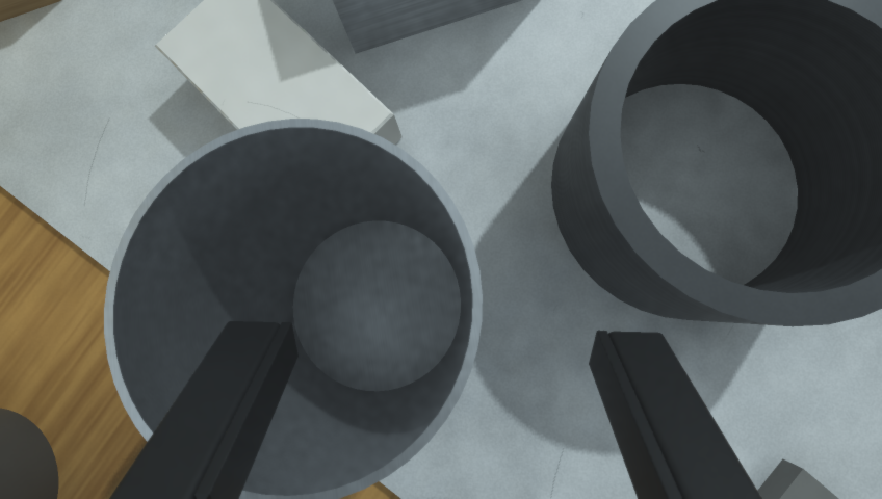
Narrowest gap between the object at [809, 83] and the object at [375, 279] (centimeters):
3.6
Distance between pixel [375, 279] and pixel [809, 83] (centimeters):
14.8
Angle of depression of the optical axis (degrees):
82
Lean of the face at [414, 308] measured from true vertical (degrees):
90
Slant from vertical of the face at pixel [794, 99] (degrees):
0
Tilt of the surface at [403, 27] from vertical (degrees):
0
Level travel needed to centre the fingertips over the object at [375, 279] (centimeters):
2.7
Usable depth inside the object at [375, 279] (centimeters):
7.7
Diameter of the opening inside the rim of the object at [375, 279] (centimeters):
6.3
